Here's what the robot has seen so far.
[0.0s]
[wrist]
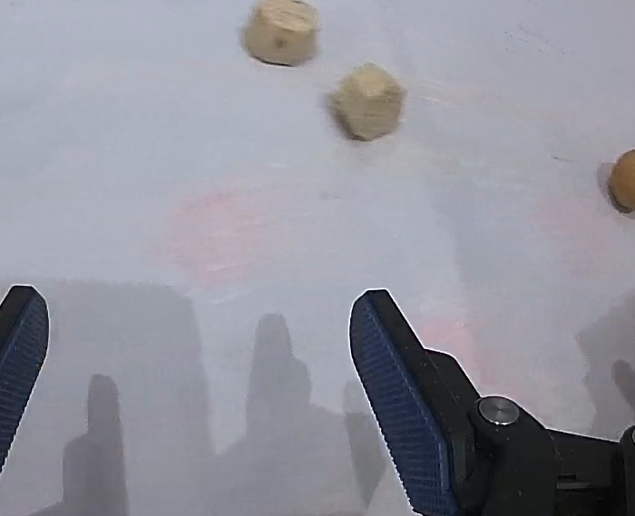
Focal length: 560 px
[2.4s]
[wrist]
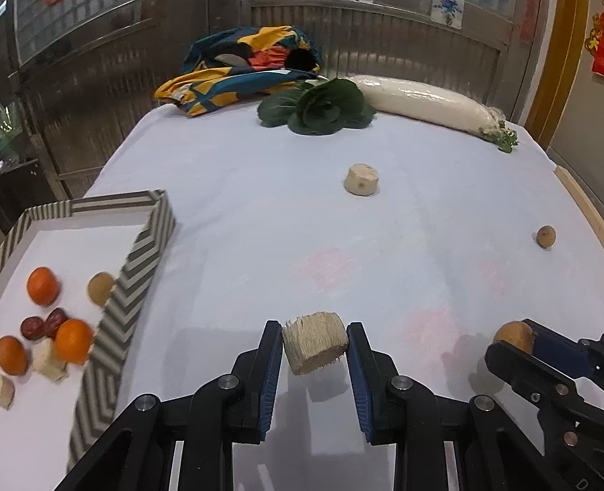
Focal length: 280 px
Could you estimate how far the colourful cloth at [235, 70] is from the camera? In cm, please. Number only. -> 41.6
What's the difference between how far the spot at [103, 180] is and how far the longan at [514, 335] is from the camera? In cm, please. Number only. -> 19.1
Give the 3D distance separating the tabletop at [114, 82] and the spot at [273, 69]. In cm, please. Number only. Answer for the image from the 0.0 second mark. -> 7.1
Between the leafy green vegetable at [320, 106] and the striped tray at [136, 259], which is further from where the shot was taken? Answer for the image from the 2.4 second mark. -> leafy green vegetable
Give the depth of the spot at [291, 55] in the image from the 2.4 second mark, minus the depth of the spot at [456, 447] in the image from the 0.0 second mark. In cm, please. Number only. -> 38.8
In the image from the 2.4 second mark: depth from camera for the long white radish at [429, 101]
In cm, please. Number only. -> 38.9
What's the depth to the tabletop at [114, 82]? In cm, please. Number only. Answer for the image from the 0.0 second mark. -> 21.5
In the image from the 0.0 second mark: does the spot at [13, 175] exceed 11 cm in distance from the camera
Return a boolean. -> true
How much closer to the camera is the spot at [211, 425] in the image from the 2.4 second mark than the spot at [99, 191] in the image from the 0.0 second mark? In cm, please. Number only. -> 13.1
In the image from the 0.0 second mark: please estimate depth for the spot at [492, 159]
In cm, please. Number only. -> 24.0
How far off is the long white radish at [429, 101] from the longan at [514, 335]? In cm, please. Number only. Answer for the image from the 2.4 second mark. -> 41.7
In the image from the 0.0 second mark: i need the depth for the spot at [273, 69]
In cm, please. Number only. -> 23.8
